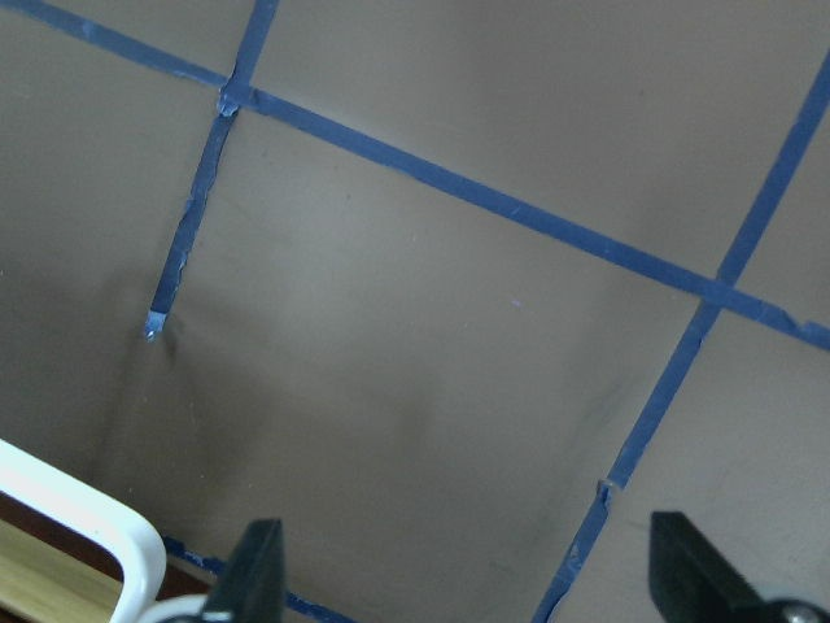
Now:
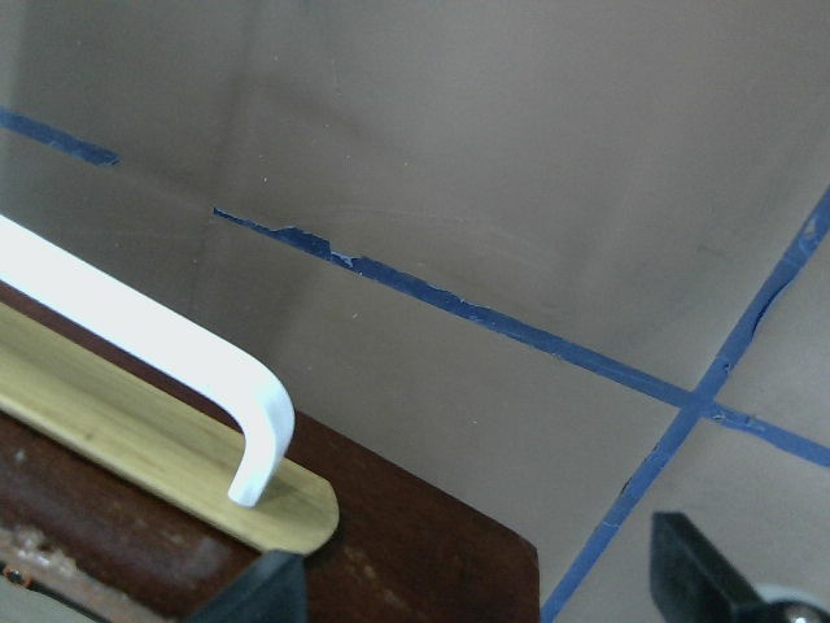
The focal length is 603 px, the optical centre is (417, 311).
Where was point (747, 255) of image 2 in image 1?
[527, 572]
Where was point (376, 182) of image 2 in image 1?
[224, 499]
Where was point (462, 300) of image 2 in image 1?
[298, 600]
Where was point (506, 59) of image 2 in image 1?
[327, 415]
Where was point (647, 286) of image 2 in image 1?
[451, 594]
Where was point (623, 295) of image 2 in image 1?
[432, 600]
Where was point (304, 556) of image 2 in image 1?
out of view
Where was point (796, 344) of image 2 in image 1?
out of view
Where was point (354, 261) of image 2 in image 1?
[205, 562]
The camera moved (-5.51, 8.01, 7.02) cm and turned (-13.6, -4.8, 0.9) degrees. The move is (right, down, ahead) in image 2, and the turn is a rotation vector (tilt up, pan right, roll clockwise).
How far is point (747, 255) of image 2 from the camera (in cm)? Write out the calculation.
Match in image 1: (527, 572)
Lens distortion: small
Without the rotation = (527, 572) rotated by (13.6, 4.8, -0.9) degrees = (574, 416)
Shift in x = 574 - 747 = -173 px
Pixels from centre = 574 - 417 = 157 px
Depth = (focal length * move right - pixels from centre * move ahead) / shift = (603 * (-5.51) - 157 * 7.02) / (-173) = (-3322.53 - 1102.14) / (-173) = -4424.67 / (-173) = 25.6 cm
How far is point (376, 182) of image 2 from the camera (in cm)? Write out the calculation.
Match in image 1: (224, 499)
Lens distortion: small
Without the rotation = (224, 499) rotated by (13.6, 4.8, -0.9) degrees = (287, 350)
Shift in y = 350 - 182 = 168 px
Pixels from centre = 350 - 311 = 39 px
Depth = (focal length * move down - pixels from centre * move ahead) / shift = (603 * 8.01 - 39 * 7.02) / 168 = (4830.03 - 273.78) / 168 = 4556.25 / 168 = 27.1 cm
